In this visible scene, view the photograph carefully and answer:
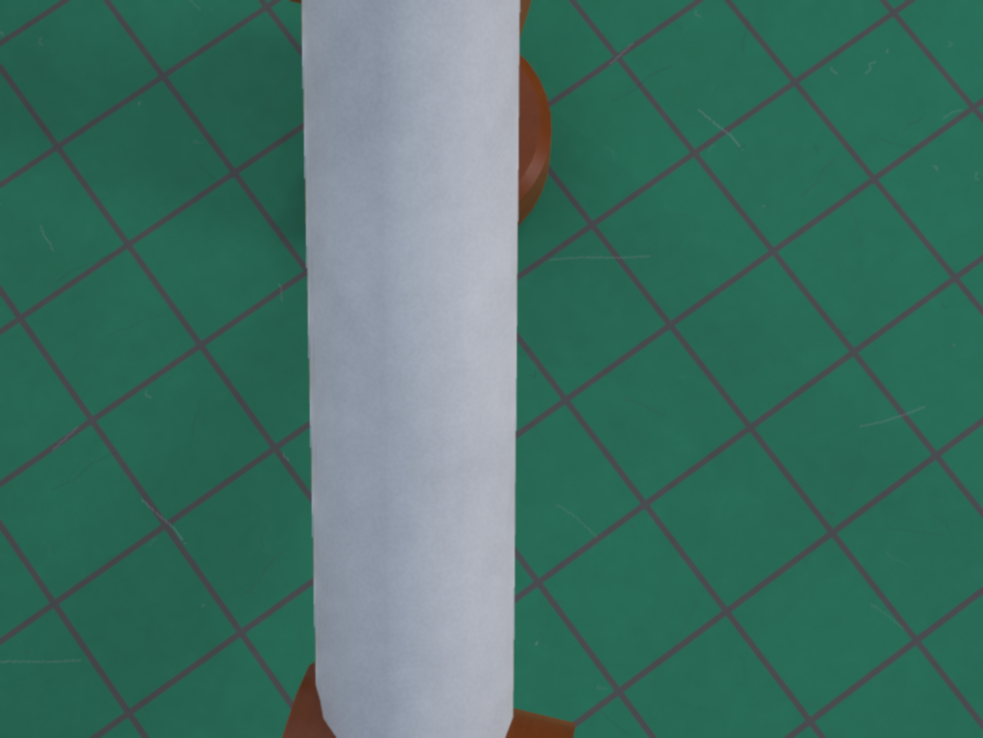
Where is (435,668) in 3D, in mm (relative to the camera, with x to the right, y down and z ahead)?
(-13, 67, 484)

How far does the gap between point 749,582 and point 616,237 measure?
13.3 centimetres

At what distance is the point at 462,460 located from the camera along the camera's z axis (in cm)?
47.2

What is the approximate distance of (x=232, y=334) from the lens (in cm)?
77.5

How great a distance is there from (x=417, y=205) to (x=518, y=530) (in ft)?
1.05

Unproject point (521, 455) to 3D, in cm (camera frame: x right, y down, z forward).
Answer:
(1.1, 3.0, 76.4)

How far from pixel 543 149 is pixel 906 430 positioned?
0.16m

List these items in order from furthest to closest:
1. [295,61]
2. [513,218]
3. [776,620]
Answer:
[295,61] > [776,620] > [513,218]

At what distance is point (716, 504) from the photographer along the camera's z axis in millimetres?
759

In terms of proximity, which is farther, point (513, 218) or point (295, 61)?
point (295, 61)

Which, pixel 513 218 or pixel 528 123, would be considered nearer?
pixel 513 218

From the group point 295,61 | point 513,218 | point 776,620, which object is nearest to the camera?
point 513,218

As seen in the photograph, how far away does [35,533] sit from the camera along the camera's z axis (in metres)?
0.76

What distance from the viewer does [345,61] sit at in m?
0.45

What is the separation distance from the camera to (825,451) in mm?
764

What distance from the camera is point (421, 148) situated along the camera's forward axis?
44.8cm

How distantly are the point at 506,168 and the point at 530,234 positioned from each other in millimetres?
323

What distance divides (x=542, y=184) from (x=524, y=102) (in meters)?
0.03

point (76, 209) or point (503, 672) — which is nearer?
point (503, 672)

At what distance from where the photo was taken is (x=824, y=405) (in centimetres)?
76.8

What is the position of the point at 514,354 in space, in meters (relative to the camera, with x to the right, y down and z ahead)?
(0.005, -0.003, 0.482)

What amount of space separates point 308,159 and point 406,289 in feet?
0.12

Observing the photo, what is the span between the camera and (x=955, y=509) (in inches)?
29.85
